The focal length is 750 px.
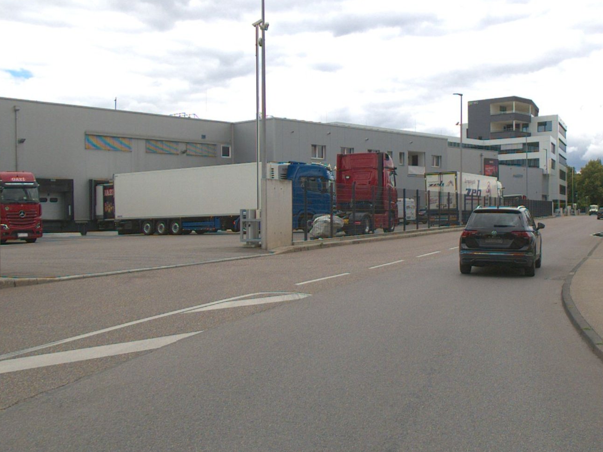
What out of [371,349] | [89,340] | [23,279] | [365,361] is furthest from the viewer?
[23,279]

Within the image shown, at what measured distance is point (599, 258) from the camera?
20.6 meters

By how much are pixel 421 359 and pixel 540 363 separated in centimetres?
120

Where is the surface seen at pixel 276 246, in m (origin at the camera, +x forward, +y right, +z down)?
(24.86, -0.80, 0.65)

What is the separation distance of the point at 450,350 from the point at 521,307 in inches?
155

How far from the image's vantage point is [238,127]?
74.7m

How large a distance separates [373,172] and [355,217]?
5.98 metres

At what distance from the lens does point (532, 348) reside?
813 cm

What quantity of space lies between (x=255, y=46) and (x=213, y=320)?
15.8 m

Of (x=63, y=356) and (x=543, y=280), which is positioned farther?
(x=543, y=280)

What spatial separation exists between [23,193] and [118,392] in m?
40.8

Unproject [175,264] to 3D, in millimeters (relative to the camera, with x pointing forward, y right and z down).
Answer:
(18849, -3092, 895)

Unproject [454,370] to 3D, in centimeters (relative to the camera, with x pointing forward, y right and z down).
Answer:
(708, 146, 131)

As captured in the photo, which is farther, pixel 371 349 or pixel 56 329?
pixel 56 329

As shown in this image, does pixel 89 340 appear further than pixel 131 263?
No

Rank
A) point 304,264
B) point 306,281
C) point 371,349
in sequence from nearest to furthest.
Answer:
point 371,349 < point 306,281 < point 304,264

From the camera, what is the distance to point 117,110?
6611cm

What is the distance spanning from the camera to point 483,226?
17.0 metres

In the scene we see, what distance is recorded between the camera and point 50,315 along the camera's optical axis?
10.5m

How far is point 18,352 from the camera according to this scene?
7.83 m

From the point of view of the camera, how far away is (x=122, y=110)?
2633 inches

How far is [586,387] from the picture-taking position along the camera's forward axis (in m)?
6.47

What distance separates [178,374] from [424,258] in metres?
16.6
